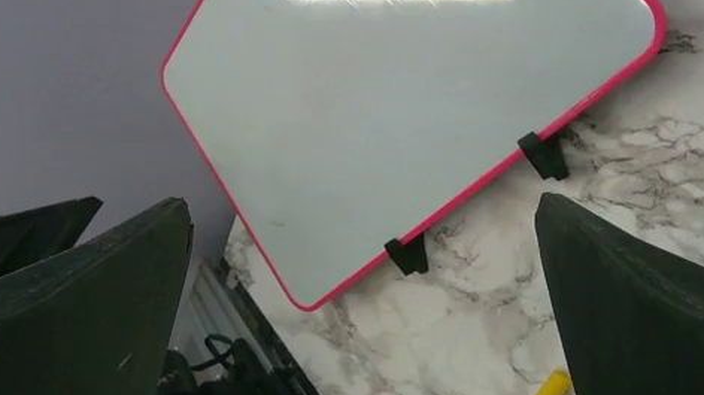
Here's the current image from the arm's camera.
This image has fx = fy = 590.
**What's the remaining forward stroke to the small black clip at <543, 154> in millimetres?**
147

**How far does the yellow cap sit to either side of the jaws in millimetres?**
right 104

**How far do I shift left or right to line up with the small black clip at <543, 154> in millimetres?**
right 107

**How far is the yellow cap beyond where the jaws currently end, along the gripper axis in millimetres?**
24

